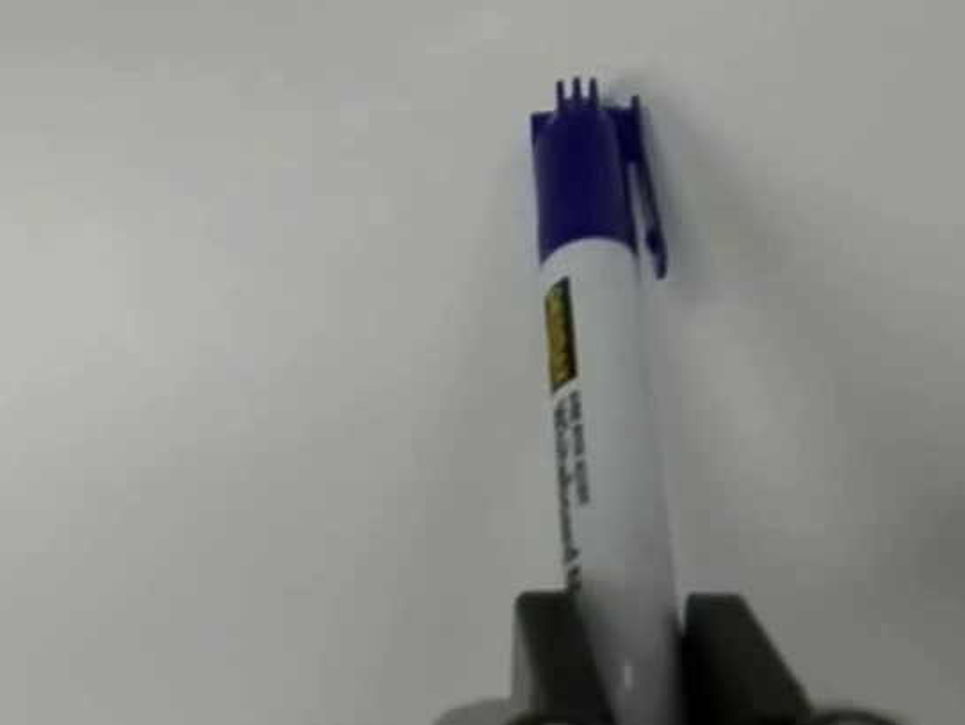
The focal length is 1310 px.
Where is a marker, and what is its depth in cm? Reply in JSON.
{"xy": [590, 164], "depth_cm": 20.6}
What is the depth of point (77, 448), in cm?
27.1
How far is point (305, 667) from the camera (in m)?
0.27
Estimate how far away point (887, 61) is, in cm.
21.2
